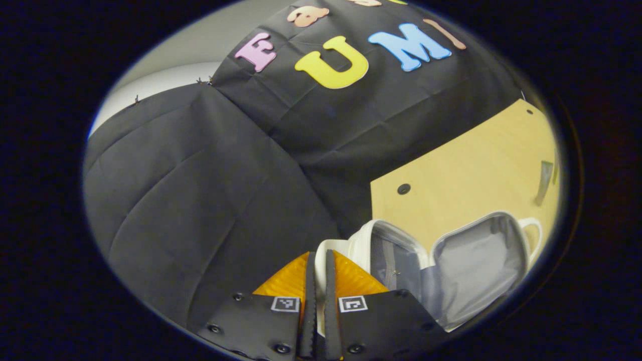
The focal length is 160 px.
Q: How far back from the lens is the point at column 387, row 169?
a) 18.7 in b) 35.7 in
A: b
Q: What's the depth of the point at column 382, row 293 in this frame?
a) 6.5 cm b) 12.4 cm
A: a
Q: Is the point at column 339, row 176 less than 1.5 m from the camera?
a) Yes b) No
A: a
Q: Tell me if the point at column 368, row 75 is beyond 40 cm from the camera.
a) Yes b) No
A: a
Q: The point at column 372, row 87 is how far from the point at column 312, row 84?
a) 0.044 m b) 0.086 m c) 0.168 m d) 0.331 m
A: d
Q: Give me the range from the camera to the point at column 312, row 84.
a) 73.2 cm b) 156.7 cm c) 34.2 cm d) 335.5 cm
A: a
